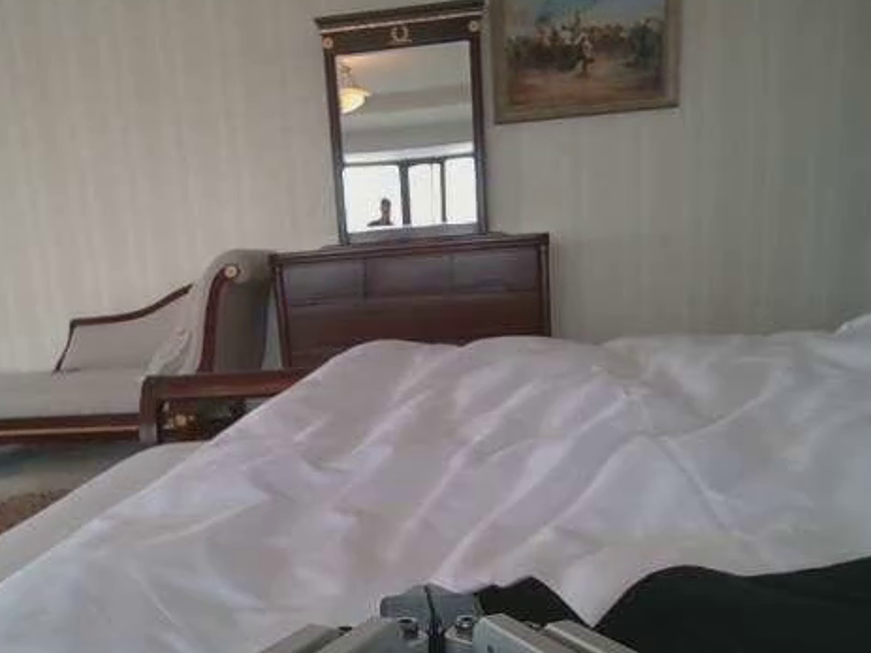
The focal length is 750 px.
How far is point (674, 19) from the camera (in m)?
3.083
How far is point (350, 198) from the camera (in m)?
3.360
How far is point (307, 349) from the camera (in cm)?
310.9
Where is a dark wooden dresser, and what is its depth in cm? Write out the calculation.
Position in the image: (454, 286)
Edges: (279, 311), (549, 283)
Size in the image = sqrt((549 - 279)^2 + (311 - 283)^2) = 271 px
Actual size ≈ 110.1 cm
Distance from the camera = focal length * actual size / size in the image = 750 * 110.1 / 271 = 304.7 cm
